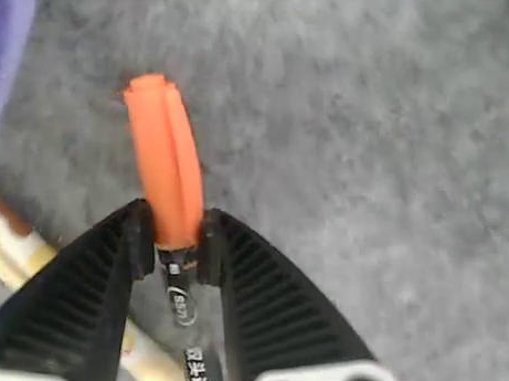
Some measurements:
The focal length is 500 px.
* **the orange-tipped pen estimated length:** 4.3 cm
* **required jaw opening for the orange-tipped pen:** 1.4 cm
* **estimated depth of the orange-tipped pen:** 11.7 cm
